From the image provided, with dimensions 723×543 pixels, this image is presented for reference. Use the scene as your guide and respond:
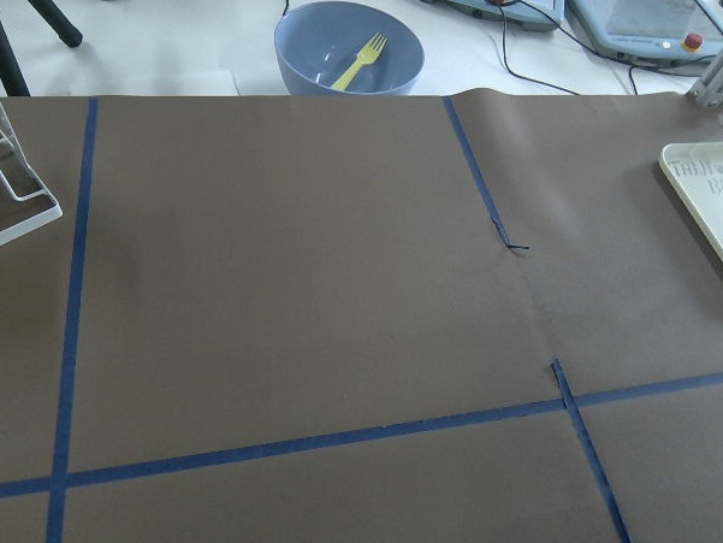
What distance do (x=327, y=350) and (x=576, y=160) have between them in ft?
1.292

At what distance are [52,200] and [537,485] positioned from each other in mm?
481

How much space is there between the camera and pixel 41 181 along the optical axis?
525 millimetres

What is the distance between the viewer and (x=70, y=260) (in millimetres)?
484

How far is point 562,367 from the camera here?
499 mm

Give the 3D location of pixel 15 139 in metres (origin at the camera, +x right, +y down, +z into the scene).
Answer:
(-0.327, -0.125, 0.532)

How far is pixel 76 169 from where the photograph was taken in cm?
53.9

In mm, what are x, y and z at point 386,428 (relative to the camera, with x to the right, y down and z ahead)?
(20, 124, 443)

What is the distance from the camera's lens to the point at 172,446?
411 millimetres

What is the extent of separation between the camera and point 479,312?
519 millimetres

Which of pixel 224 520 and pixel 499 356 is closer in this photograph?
pixel 224 520

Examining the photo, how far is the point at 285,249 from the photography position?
525 mm

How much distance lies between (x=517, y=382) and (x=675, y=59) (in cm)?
79.2

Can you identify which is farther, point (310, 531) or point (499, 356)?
point (499, 356)

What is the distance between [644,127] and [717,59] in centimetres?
13.6

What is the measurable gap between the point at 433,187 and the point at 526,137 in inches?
6.13

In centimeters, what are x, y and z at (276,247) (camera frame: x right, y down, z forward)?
(-8.0, -2.2, 52.4)

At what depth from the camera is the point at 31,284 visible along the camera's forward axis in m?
0.465

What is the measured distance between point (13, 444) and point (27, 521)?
0.183 ft

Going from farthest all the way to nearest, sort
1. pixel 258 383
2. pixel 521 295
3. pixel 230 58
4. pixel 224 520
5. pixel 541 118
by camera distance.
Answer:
pixel 230 58, pixel 541 118, pixel 521 295, pixel 258 383, pixel 224 520

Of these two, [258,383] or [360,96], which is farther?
[360,96]

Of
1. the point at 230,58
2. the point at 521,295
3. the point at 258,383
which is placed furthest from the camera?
the point at 230,58

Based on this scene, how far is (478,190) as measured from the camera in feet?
1.993
